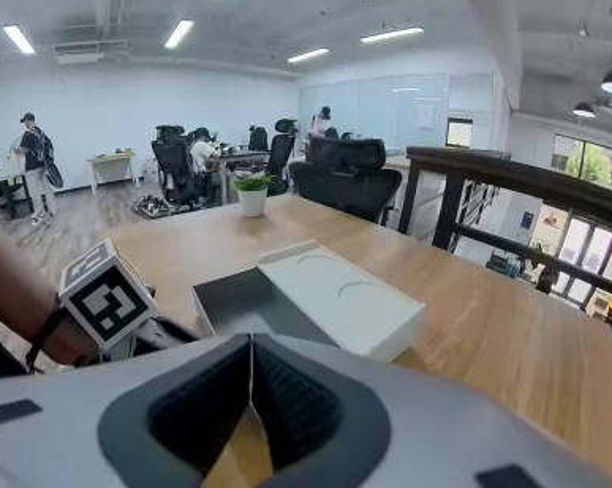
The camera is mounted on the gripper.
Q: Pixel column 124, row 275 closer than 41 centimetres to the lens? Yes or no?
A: Yes
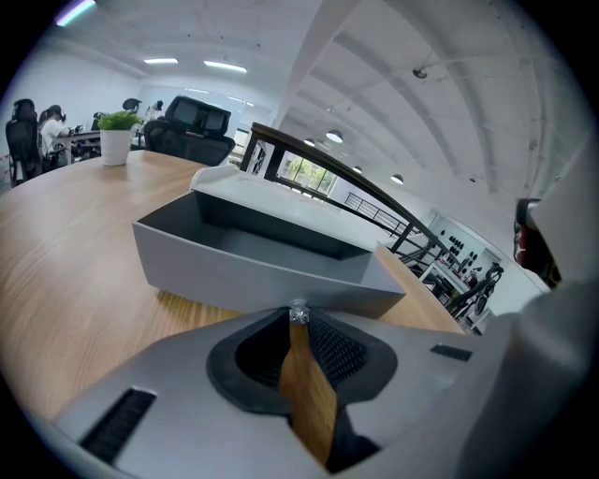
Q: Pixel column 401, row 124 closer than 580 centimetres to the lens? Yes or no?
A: Yes
